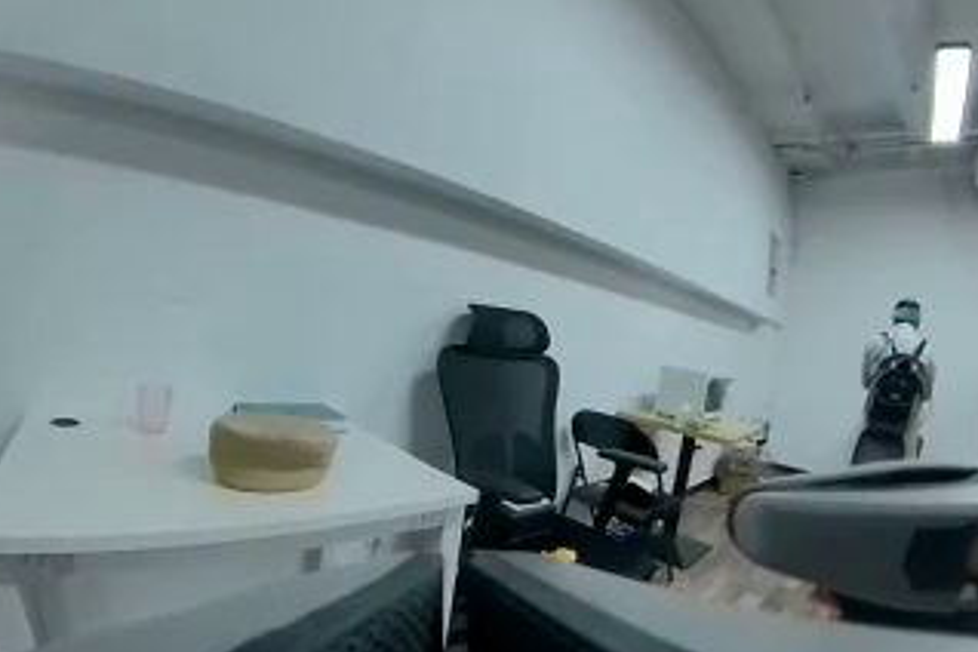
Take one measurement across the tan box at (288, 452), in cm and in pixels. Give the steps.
Actual size ~ 20.0 cm
Opposite edges: (213, 452), (333, 452)
Apparent size = 333 - 213 = 120 px
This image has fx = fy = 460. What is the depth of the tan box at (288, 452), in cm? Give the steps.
Distance = focal length * actual size / apparent size = 460 * 20.0 / 120 = 76.7 cm
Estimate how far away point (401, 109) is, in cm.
121.2
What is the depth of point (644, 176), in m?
2.065
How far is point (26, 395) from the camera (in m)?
0.815
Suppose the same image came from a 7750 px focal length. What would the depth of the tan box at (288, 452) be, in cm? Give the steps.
Distance = focal length * actual size / apparent size = 7750 * 20.0 / 120 = 1291.7 cm
